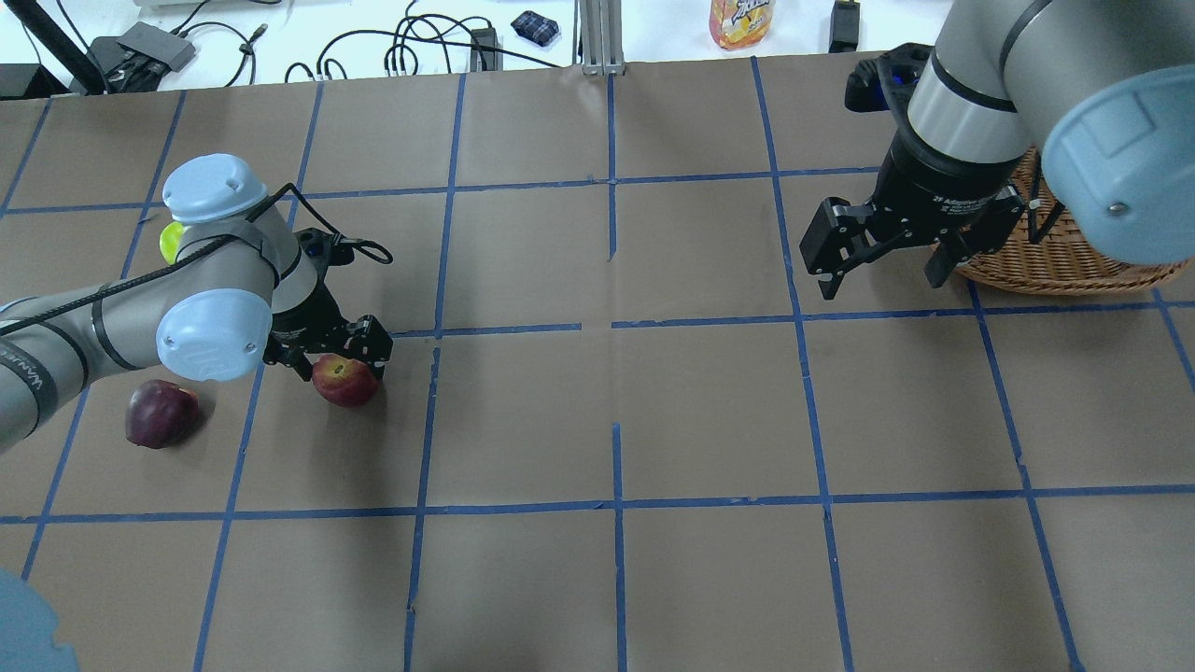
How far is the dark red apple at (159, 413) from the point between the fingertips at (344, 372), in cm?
22.5
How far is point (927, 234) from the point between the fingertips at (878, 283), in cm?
7.9
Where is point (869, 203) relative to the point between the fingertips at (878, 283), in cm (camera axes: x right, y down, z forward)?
-4.2, -5.1, -8.3
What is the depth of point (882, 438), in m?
0.802
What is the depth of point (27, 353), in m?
0.455
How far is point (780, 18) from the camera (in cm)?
120.5
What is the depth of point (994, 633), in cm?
71.3
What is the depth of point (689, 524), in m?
0.773
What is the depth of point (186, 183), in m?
0.552
